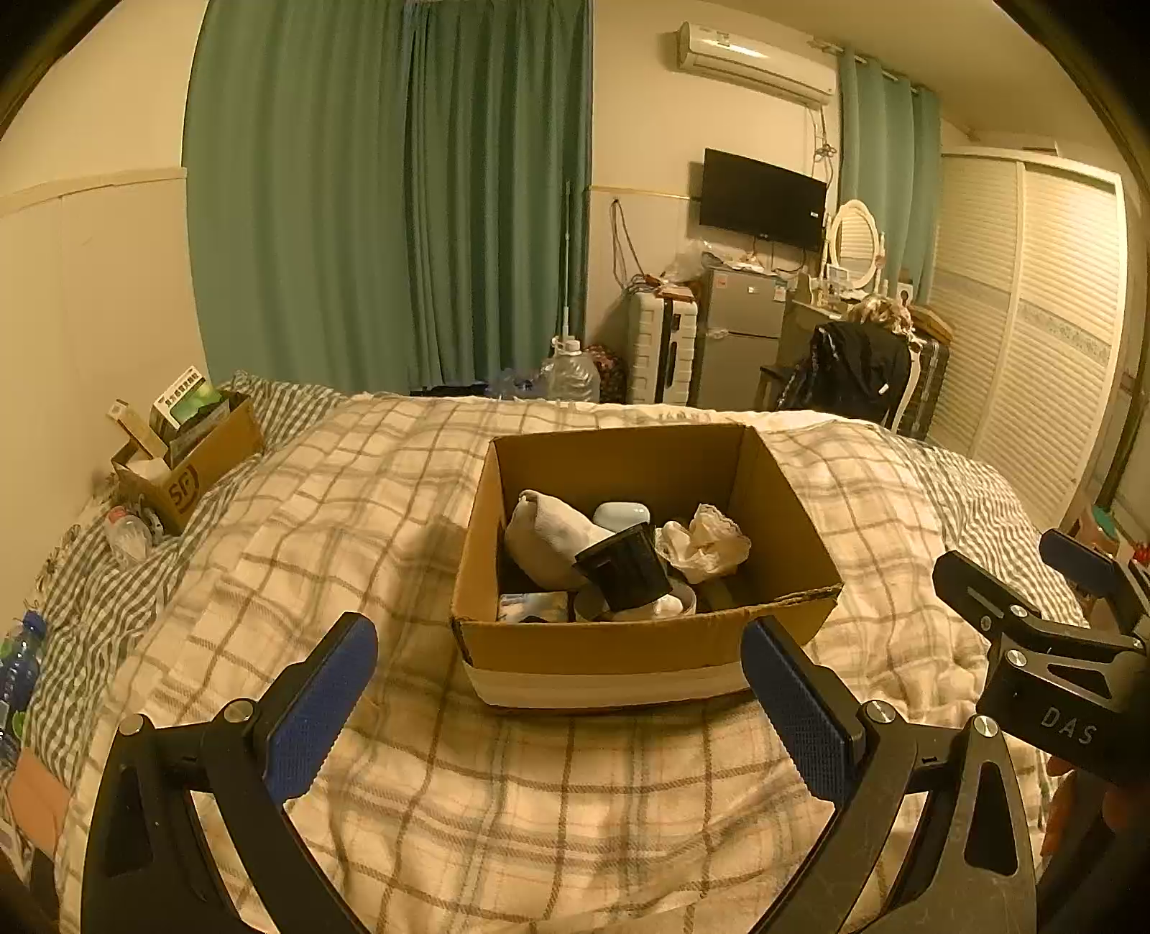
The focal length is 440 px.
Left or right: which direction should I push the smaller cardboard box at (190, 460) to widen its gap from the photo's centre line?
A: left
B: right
A

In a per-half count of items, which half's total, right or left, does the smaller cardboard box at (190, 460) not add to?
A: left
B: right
B

